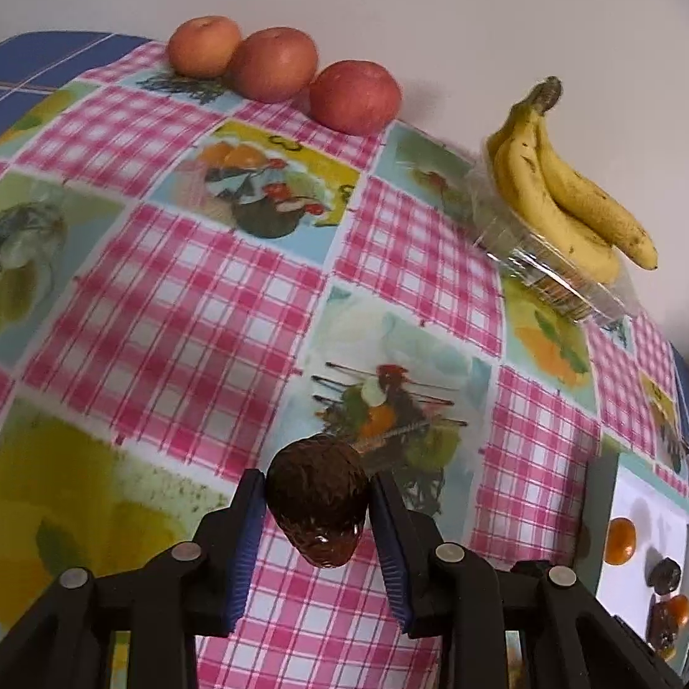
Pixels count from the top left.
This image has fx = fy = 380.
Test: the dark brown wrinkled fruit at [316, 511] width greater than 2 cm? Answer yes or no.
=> yes
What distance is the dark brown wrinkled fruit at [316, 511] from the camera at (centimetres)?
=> about 10.8 cm
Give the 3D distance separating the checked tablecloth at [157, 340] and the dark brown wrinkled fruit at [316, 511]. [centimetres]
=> about 11.5 cm
